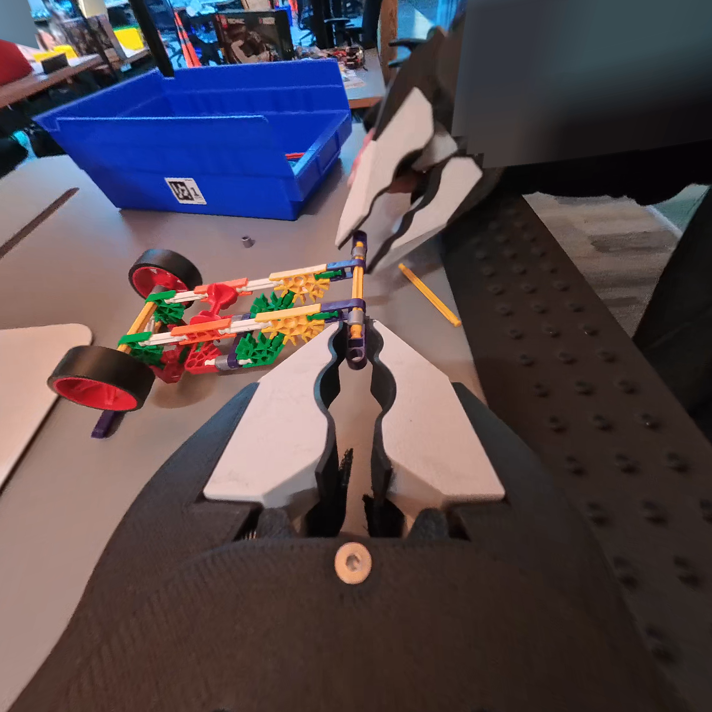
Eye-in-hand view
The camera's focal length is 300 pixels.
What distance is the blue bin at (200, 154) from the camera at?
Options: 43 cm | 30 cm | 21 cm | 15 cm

30 cm

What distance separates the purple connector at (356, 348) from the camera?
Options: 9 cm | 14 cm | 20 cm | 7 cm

14 cm

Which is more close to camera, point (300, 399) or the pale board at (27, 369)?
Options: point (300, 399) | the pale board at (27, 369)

point (300, 399)

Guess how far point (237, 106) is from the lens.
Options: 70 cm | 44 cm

44 cm

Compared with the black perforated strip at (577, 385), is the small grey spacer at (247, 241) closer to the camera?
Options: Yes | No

No

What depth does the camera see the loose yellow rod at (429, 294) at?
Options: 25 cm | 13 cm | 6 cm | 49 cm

25 cm

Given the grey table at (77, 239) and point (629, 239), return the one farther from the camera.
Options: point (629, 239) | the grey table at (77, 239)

point (629, 239)

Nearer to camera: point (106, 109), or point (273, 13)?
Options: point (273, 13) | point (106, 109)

point (106, 109)

